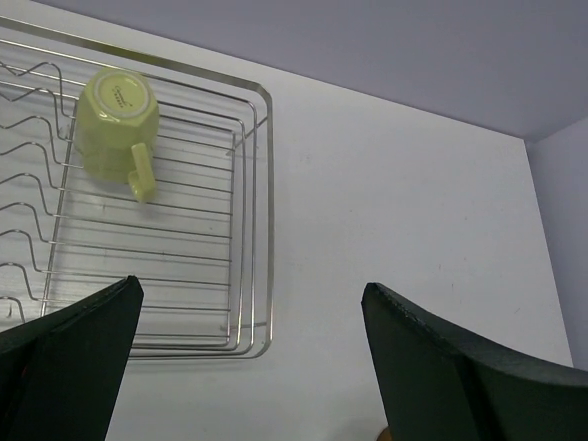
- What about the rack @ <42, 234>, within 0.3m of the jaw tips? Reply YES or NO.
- NO
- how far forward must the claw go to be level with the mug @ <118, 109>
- 23.1cm more.
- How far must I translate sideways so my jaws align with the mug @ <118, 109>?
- 13.0cm left, roughly.
